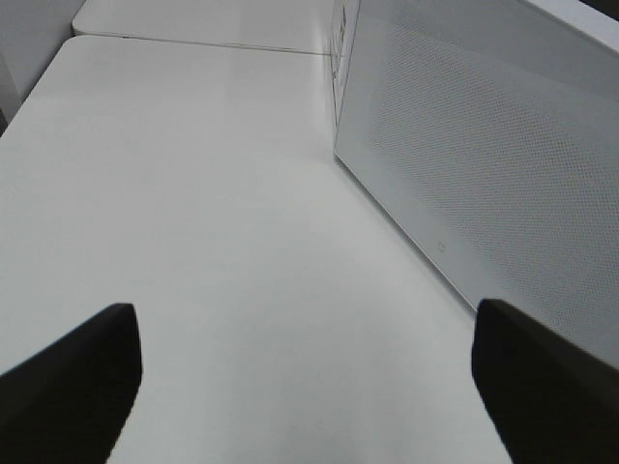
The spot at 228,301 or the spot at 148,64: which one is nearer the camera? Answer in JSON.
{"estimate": "spot at 228,301"}
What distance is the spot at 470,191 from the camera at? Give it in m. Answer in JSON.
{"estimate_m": 0.369}
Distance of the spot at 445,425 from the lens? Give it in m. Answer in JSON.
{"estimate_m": 0.343}
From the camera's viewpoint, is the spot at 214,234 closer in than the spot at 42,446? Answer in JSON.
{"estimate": false}
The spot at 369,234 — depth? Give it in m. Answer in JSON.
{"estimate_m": 0.460}
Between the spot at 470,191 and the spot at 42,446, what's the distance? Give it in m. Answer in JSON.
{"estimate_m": 0.340}
